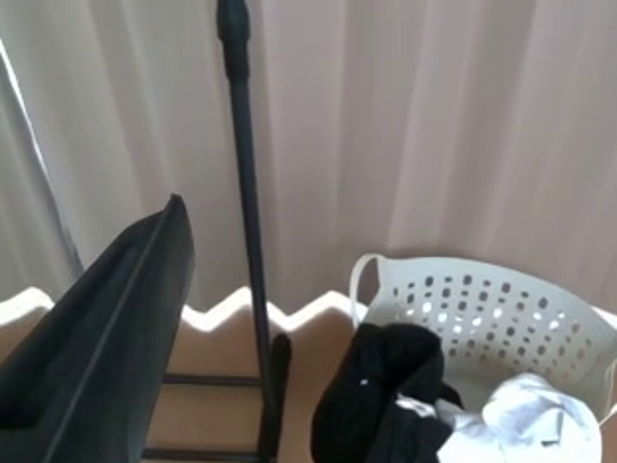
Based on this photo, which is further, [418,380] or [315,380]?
[315,380]

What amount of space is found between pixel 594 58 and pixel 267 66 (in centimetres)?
49.7

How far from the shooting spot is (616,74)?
3.185ft

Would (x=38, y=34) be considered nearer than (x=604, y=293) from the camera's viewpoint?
Yes

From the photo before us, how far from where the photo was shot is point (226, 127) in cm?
116.2

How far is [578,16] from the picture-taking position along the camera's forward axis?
2.981 ft

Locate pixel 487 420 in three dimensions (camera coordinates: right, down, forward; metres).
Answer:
(0.255, 0.268, 0.886)

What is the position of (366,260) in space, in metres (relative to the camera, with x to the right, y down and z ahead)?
(0.121, 0.058, 1.292)

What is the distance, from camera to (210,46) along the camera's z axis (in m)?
1.05

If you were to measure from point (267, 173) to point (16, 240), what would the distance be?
0.57 meters

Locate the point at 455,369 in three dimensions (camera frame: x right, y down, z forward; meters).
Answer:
(0.308, 0.285, 1.305)

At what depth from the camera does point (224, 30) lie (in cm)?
69.0

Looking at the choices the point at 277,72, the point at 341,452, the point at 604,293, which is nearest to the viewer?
the point at 341,452

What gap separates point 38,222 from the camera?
124.6 cm

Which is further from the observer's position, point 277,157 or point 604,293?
point 604,293

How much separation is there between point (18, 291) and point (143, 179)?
0.47 m

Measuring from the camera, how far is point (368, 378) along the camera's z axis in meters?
0.92

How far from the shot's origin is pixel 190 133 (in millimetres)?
1131

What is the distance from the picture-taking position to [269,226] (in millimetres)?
1243

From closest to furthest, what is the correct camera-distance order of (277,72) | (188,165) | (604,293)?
(277,72) → (188,165) → (604,293)

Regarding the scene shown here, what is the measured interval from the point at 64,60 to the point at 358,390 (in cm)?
67.6

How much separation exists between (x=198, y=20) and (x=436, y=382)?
0.65 metres

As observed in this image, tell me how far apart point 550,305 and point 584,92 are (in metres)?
0.37
